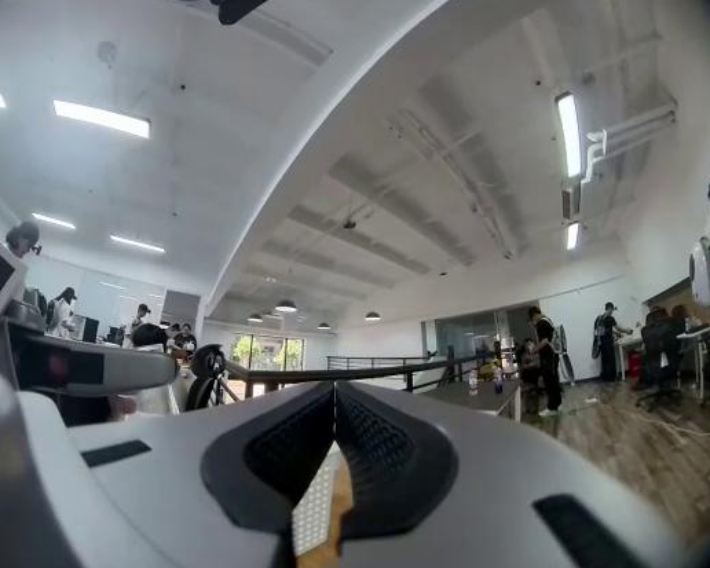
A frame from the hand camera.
i need the depth for the surface at [347, 270]
A) 6.2 meters
B) 9.2 meters
A
Is the surface at [458, 215] more distant from the camera than 3 meters?
A) Yes
B) No
A
How far away from the viewer does the surface at [292, 112] sit?
A) 1.9 meters
B) 3.3 meters
C) 5.6 meters
A
From the surface at [222, 125], how far is the surface at [474, 238]?
A) 3.6 meters
B) 7.8 meters
C) 5.3 meters
D) 2.4 meters
C
How far is the surface at [438, 317] from me, looking through this camera?
A) 14.1 meters
B) 5.9 meters
C) 3.9 meters
D) 9.2 meters
B
From where this photo was taken, how far away is the surface at [498, 157]?
A) 7.6 meters
B) 4.2 meters
C) 1.3 meters
D) 2.3 meters
D
How much distance separates the camera from the surface at [222, 125]?
A) 0.4 meters
B) 1.9 meters
C) 0.9 meters
D) 4.1 meters
B
I want to know how far the surface at [292, 112] is from the surface at [498, 157].
A) 2.7 meters
B) 7.5 meters
C) 1.6 meters
D) 4.5 meters
A
